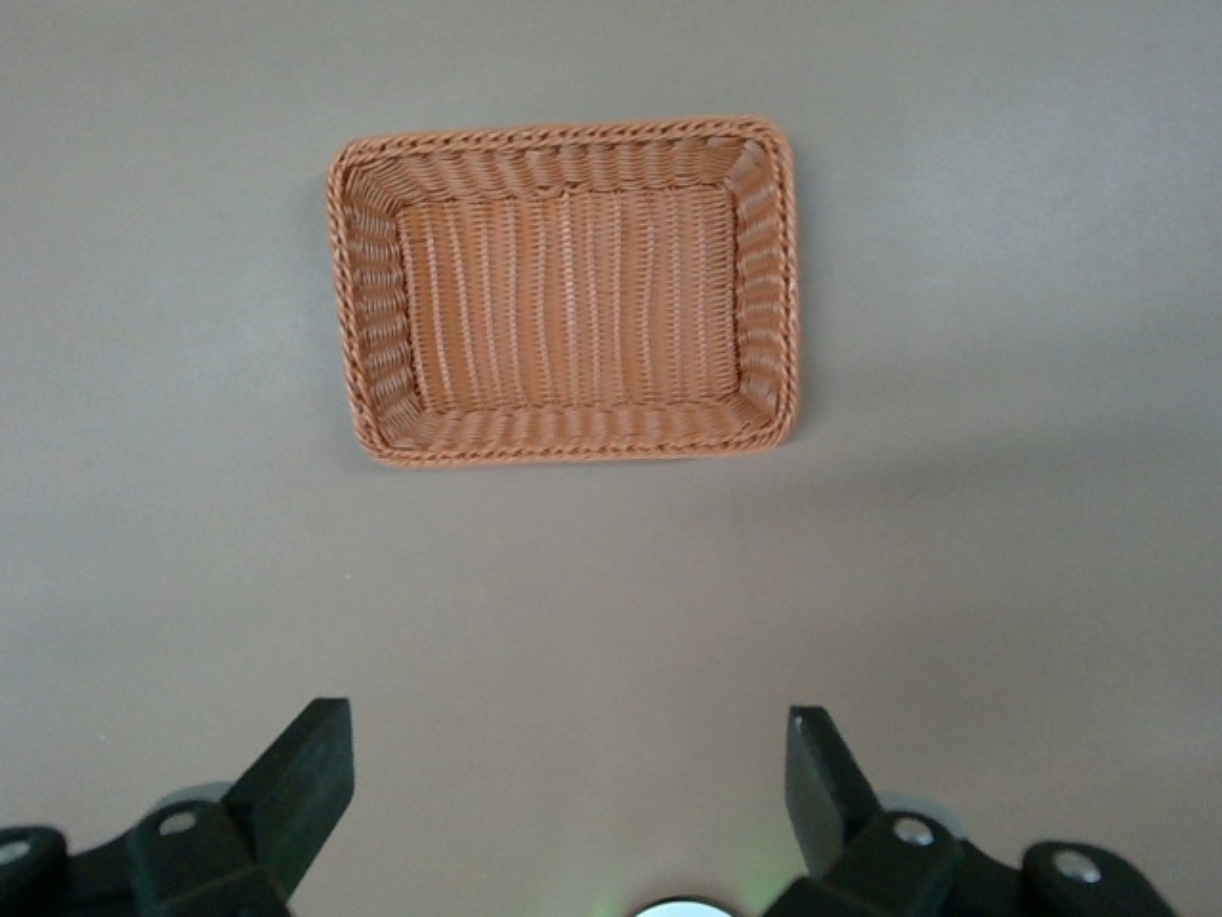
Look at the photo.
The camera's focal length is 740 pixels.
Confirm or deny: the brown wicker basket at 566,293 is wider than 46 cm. No.
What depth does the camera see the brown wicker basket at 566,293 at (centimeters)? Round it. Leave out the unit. 61
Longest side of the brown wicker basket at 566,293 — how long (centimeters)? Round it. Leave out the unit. 35
